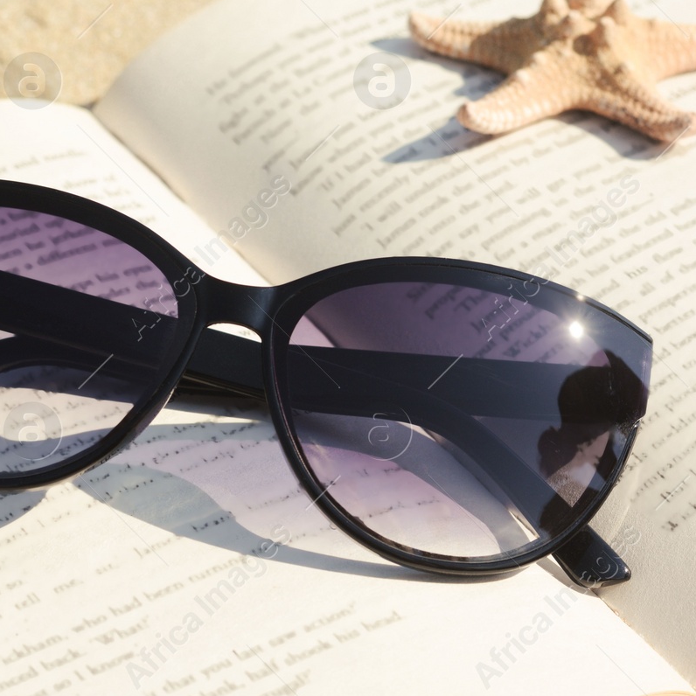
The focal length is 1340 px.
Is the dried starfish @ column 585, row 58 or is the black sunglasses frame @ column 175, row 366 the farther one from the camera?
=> dried starfish
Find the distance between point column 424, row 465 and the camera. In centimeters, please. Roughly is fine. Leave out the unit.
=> 22
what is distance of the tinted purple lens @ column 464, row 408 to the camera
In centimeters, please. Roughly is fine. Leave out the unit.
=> 22
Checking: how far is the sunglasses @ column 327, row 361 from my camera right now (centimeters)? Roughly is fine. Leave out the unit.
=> 23
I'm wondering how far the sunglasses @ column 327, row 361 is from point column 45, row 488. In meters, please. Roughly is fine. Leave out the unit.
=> 0.05
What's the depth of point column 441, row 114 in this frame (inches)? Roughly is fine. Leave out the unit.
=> 11
